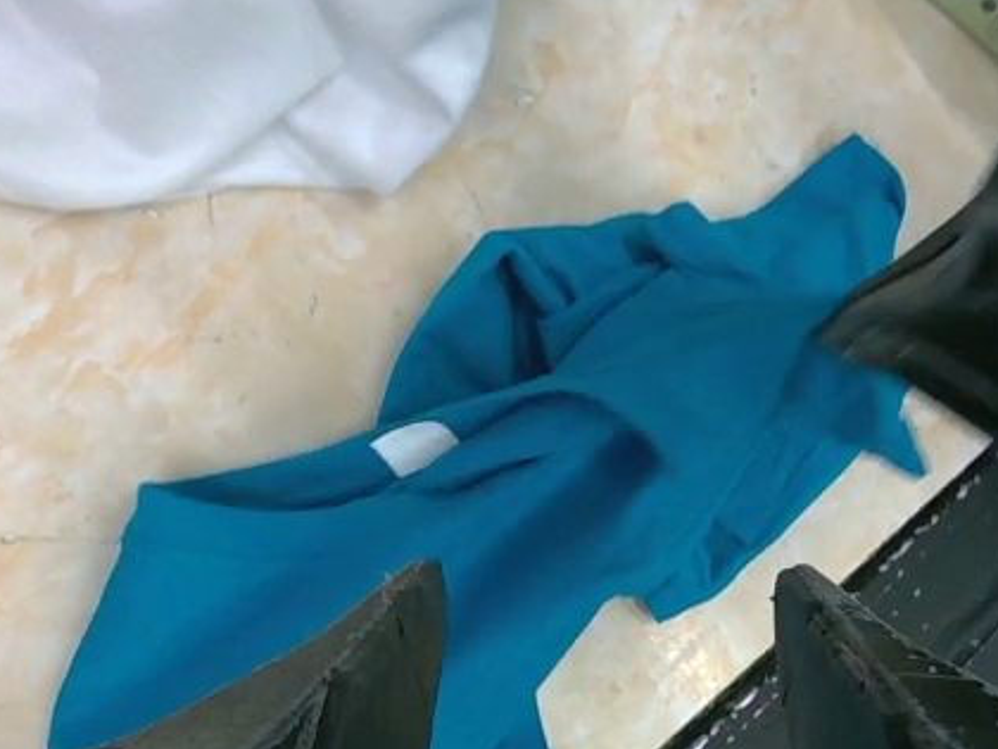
- Tell me how much farther the gripper must advance to line up with the shirt located at column 618, row 398.
Options: 5.7 inches | 2.9 inches
- 5.7 inches
- Hey, is the hand aimed at the shirt located at column 618, row 398 to within about 2 inches?
Options: Yes | No
- No
